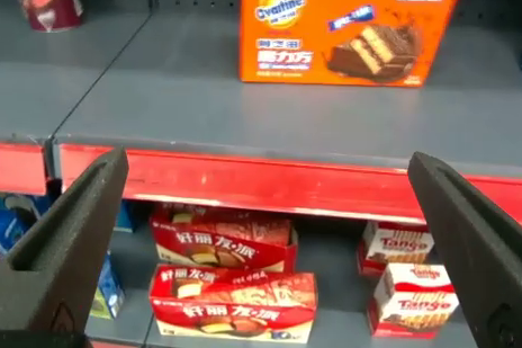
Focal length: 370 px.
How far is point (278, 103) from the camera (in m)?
0.34
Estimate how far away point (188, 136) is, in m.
0.30
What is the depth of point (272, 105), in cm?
33.9
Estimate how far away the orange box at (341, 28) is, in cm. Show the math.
Real size: about 17.8 cm
Opposite edges: (240, 28), (444, 28)
Size in pixels = 444 - 240 = 204 px
Distance = focal length * real size / size in pixels = 370 * 17.8 / 204 = 32.3 cm
